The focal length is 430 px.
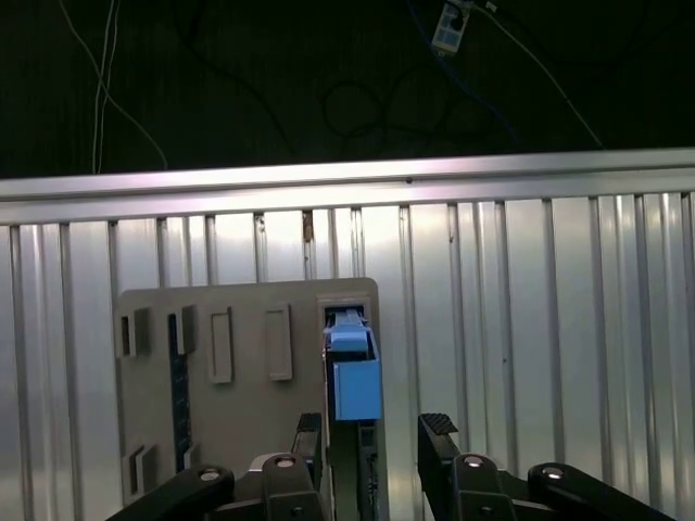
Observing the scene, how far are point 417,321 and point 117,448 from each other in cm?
26.7

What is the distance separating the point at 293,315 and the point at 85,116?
117.5 cm

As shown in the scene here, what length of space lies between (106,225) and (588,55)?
1357mm

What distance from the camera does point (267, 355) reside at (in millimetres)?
340

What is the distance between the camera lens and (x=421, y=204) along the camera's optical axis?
357mm

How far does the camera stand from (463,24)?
1.18 m

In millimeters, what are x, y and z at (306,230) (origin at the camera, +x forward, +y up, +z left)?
(356, 29, 31)

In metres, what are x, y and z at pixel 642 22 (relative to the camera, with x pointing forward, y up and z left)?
(1.216, 0.694, -0.848)

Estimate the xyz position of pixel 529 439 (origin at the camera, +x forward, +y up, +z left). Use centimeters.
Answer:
(35.7, -14.5, -15.4)

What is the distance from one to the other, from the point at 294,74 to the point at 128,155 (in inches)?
20.17

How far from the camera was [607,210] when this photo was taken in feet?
1.18

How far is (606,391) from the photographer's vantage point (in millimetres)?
359

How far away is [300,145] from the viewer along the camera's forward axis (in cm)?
119.1

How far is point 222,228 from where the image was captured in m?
0.35

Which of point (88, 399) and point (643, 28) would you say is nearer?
point (88, 399)

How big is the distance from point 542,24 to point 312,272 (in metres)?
1.24

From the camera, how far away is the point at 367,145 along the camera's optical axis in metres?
1.20

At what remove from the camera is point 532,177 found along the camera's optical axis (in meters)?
0.36

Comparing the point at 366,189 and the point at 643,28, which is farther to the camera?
the point at 643,28

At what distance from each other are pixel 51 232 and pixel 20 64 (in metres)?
1.19
